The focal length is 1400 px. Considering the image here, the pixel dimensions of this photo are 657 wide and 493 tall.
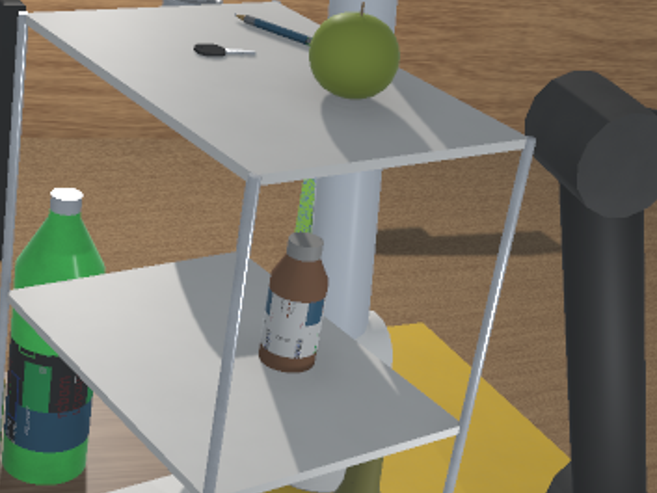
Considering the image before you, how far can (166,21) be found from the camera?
1.19 meters

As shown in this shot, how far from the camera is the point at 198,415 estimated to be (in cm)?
112.1

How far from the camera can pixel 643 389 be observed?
1229 millimetres

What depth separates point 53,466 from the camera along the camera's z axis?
144.2cm

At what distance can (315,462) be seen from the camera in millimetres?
1087

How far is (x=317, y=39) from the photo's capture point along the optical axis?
1057mm

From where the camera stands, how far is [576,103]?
1103 millimetres

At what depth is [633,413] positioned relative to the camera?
1.23 m
